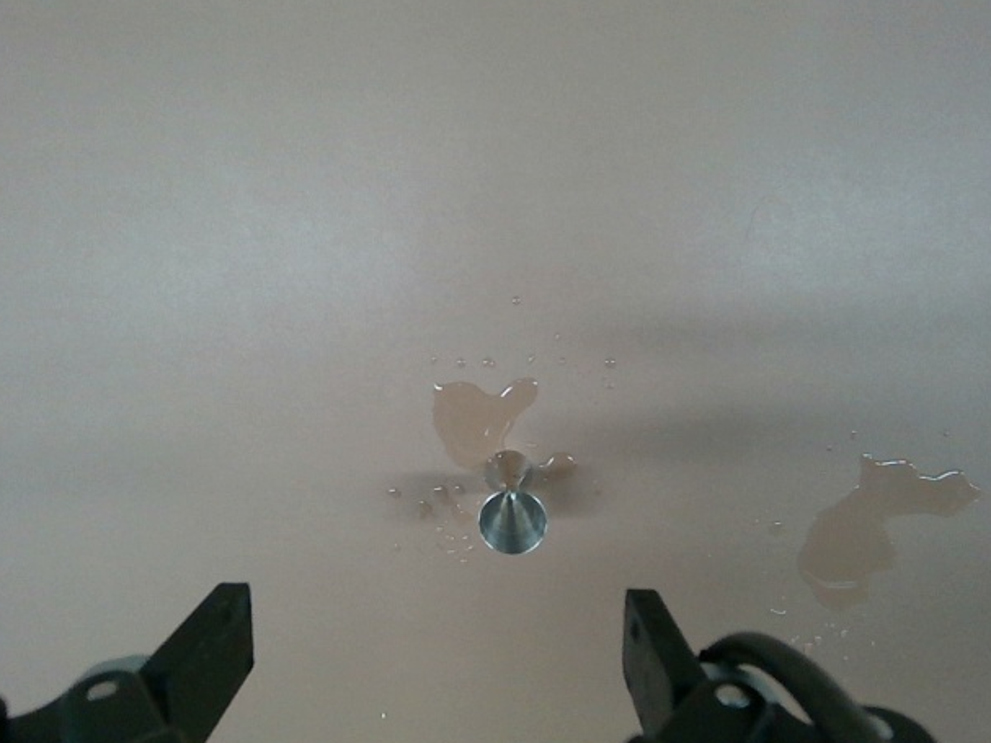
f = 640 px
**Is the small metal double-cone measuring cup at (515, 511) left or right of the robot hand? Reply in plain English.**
Easy: right.

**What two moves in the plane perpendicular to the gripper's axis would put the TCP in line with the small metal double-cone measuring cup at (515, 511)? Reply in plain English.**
It's 3.6 centimeters right and 5.5 centimeters down in the gripper's frame.

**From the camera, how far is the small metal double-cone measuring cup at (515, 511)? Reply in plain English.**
About 44.7 centimeters.

